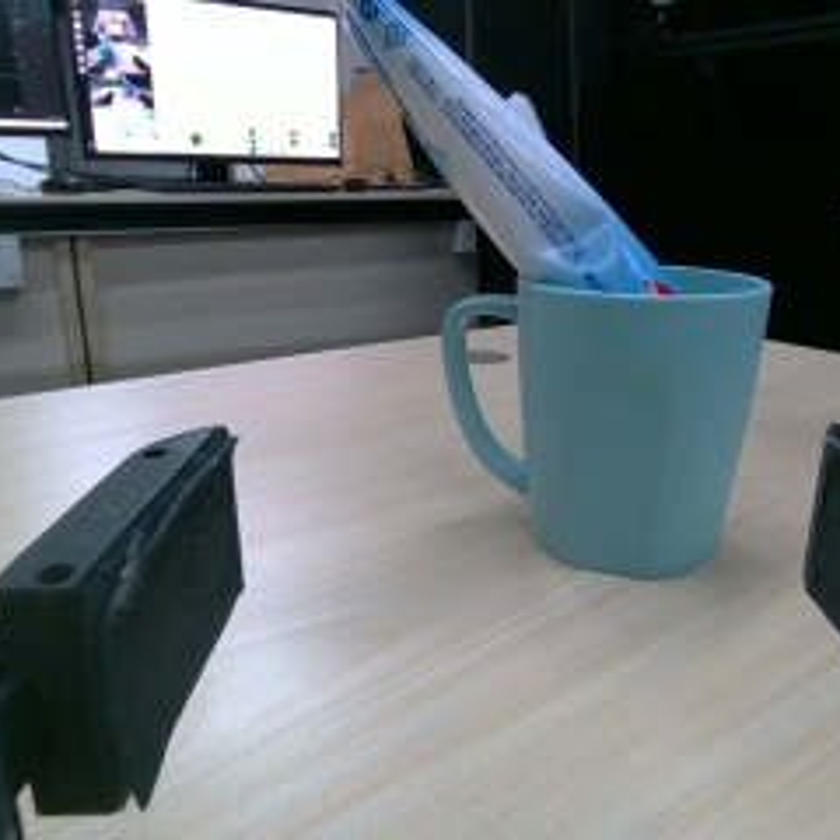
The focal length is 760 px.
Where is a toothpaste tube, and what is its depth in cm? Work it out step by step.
Location: (544, 215)
Opposite edges: (455, 189), (536, 123)
Size in the image = sqrt((536 - 455)**2 + (189 - 123)**2) = 104 px
True size ~ 3.6 cm
Depth = focal length * true size / size in the image = 760 * 3.6 / 104 = 26.3 cm
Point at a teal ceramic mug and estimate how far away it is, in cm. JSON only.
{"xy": [642, 362], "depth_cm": 24.1}
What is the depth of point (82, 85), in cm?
154.6
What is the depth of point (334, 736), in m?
0.19
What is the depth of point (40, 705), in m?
0.06
